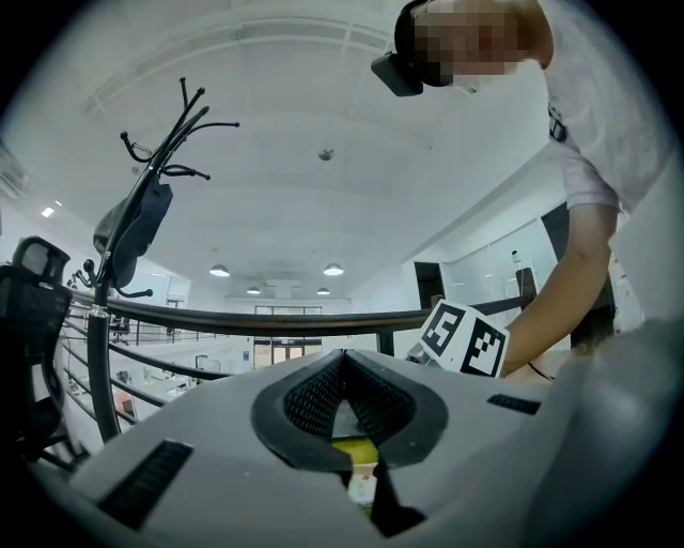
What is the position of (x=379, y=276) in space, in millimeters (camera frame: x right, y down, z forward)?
(1303, 49, 5597)

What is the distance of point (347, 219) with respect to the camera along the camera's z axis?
4.641m

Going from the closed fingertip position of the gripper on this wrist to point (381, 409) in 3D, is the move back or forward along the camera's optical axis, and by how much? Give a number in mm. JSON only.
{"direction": "back", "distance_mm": 39}

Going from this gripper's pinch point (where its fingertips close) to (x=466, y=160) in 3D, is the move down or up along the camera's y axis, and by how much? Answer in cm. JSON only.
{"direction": "up", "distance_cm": 182.9}

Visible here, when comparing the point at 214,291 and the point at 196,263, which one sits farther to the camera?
the point at 214,291

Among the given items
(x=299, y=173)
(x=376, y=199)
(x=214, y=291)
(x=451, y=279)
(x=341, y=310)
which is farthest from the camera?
(x=341, y=310)

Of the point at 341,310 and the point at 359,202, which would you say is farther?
the point at 341,310

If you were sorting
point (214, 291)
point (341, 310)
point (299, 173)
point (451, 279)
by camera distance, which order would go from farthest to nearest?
point (341, 310)
point (214, 291)
point (451, 279)
point (299, 173)

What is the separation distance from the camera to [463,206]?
2.052 m

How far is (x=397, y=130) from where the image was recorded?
2251 mm

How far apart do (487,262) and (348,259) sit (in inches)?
182.34

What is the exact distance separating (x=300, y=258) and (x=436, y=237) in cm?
459.5

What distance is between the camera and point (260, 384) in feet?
0.209

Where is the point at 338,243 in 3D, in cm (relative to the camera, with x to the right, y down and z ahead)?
(-16.6, -113.4, 567.2)

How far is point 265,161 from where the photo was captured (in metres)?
2.672

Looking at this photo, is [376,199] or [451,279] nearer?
[376,199]

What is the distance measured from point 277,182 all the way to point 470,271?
223.59 inches

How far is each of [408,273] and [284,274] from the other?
15.657 feet

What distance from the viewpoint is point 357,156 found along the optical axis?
282.2 cm

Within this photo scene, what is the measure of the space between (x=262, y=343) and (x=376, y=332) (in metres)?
6.759

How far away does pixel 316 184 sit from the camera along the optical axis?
3.427 meters

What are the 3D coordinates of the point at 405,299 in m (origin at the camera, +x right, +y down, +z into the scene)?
(1.693, 0.646, 4.180)

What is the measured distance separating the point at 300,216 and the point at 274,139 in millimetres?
2210

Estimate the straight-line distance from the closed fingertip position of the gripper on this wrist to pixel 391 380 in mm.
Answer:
43

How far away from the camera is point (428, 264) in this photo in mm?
4802

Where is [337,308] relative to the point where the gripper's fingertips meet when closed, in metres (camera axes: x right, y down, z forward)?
(-0.286, 1.568, 7.588)

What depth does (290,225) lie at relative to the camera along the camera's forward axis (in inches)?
181.68
